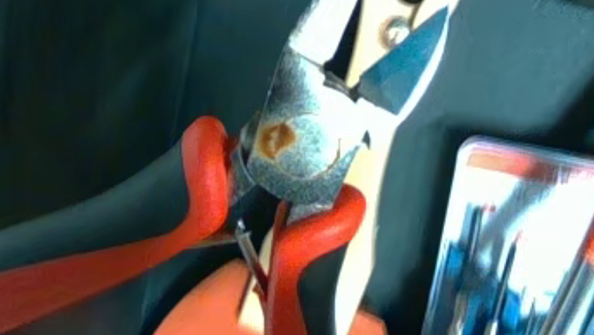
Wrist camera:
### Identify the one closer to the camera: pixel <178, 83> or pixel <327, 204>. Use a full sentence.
The nearer to the camera, of pixel <178, 83> and pixel <327, 204>, is pixel <327, 204>.

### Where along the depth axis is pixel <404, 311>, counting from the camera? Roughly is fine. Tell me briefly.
Pixel <404, 311> sits 18 centimeters from the camera.

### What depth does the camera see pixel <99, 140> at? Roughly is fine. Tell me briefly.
From the lens, pixel <99, 140> is about 16 centimeters away.

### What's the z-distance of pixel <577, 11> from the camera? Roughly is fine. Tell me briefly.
The depth of pixel <577, 11> is 15 centimeters.

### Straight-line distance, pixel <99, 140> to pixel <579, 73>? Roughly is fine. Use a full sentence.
The actual distance between pixel <99, 140> and pixel <579, 73> is close to 13 centimeters.

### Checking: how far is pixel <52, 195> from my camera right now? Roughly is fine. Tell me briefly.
The picture puts pixel <52, 195> at a depth of 14 centimeters.

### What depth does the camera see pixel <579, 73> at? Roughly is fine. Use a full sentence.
Relative to the camera, pixel <579, 73> sits at a depth of 15 centimeters.

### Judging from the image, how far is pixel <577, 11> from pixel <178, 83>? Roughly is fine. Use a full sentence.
The real-world distance between pixel <577, 11> and pixel <178, 83> is approximately 12 centimeters.

